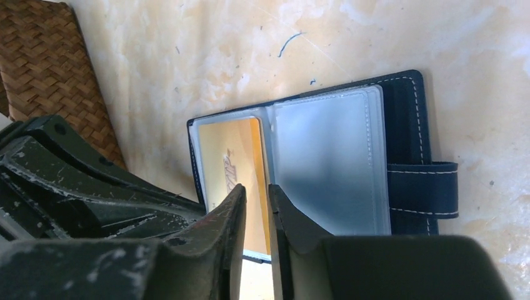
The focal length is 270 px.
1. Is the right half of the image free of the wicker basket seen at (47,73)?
Yes
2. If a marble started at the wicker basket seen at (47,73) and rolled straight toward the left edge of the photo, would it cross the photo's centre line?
No
